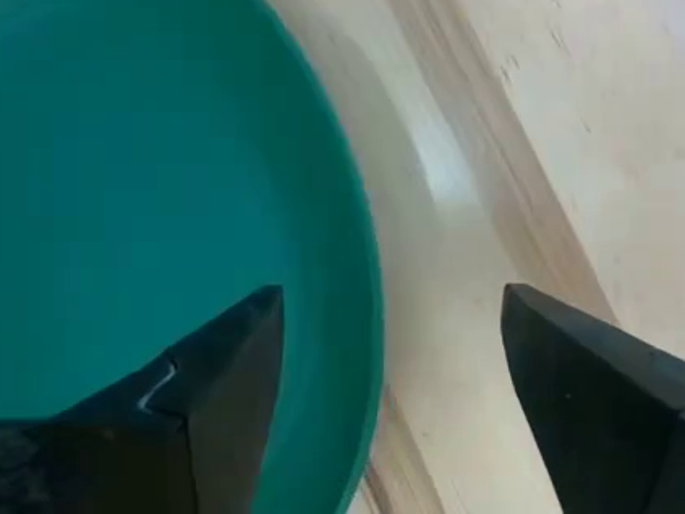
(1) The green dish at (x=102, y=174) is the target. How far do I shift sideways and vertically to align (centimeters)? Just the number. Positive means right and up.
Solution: -10.2, +0.5
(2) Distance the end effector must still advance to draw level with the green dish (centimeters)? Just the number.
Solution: 8.3
